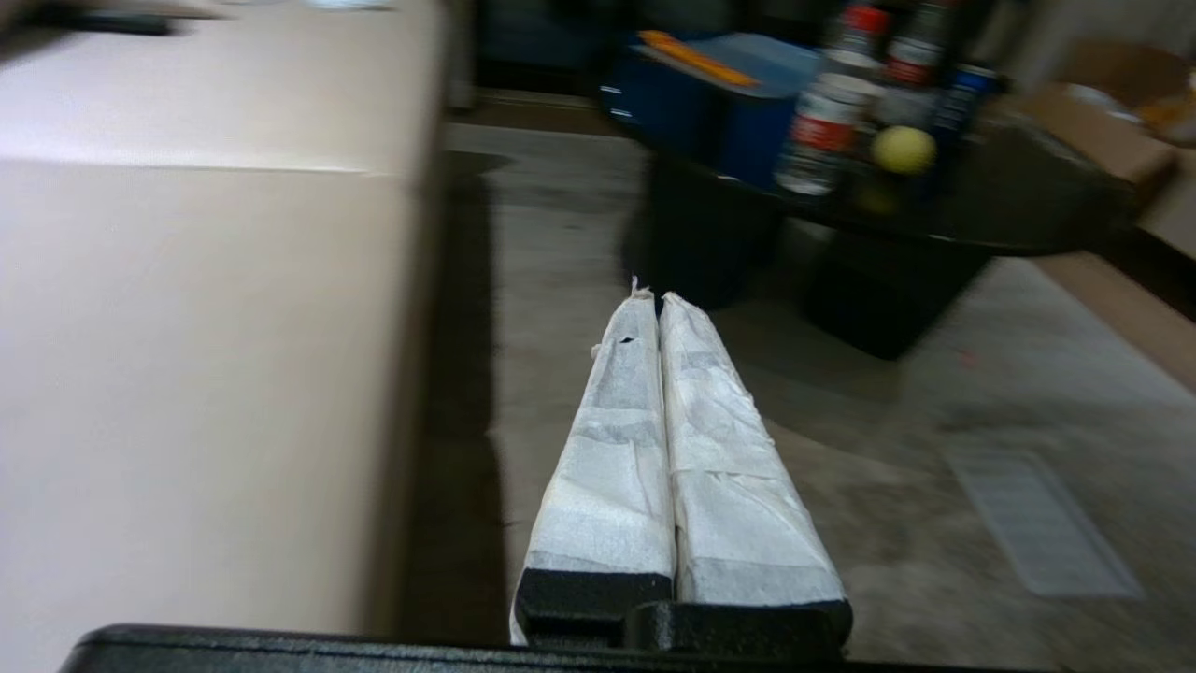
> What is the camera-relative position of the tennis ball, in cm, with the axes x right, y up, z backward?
(43.1, 28.3, -84.1)
